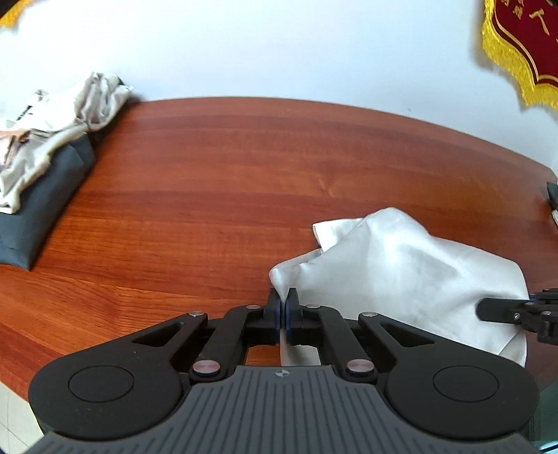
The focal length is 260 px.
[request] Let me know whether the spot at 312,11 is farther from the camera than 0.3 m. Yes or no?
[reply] Yes
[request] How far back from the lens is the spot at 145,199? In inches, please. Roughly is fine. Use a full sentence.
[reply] Along the camera's viewing axis, the spot at 145,199 is 14 in out.
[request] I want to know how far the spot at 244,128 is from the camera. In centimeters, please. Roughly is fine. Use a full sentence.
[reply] The spot at 244,128 sits 49 cm from the camera.
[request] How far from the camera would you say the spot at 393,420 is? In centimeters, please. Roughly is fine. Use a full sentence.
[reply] In this image, the depth of the spot at 393,420 is roughly 4 cm.
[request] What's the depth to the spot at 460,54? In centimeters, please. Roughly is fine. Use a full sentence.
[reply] Looking through the camera, the spot at 460,54 is about 45 cm away.
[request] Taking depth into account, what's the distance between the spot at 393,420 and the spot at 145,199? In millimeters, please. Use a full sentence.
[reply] The distance separating the spot at 393,420 and the spot at 145,199 is roughly 402 mm.
